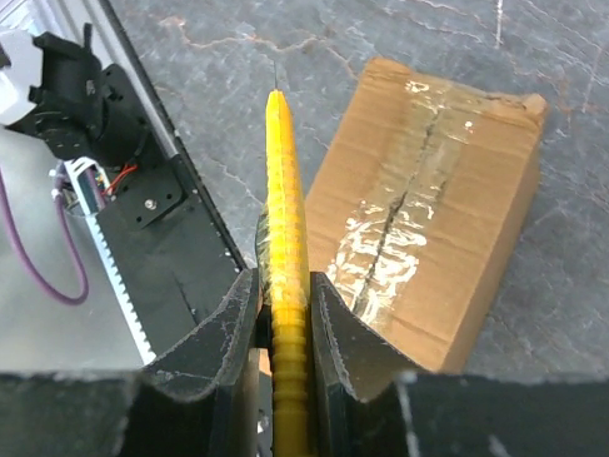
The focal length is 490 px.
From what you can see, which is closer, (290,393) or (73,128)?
(290,393)

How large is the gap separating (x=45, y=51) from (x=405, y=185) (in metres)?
0.310

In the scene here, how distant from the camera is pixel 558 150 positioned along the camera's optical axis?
1.270ft

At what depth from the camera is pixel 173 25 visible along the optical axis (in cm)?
54.3

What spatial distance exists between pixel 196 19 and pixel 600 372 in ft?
1.654

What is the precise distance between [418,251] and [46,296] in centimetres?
43.0

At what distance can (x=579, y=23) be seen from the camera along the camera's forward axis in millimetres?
400

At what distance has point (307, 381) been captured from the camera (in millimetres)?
104

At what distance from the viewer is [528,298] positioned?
375mm

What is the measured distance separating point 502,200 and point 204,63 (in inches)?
14.59

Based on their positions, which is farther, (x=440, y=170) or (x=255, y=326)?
(x=440, y=170)

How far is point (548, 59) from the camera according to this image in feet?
1.321

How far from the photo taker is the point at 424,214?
276mm

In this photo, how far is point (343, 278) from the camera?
0.934 feet

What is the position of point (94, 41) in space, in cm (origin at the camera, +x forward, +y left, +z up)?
(57.8, 25.5, 22.6)

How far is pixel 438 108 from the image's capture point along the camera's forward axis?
28.4 cm

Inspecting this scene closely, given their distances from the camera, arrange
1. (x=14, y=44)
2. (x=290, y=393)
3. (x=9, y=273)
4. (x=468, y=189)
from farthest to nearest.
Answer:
1. (x=9, y=273)
2. (x=14, y=44)
3. (x=468, y=189)
4. (x=290, y=393)

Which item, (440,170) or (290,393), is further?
(440,170)

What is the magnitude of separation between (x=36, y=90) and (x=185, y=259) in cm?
19.7

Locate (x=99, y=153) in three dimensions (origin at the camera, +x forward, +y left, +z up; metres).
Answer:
(0.466, 0.199, 0.073)

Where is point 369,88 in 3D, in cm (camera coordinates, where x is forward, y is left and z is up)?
(30.1, -4.0, 8.7)

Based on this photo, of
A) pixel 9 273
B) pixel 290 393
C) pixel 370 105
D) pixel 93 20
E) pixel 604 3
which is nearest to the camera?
pixel 290 393
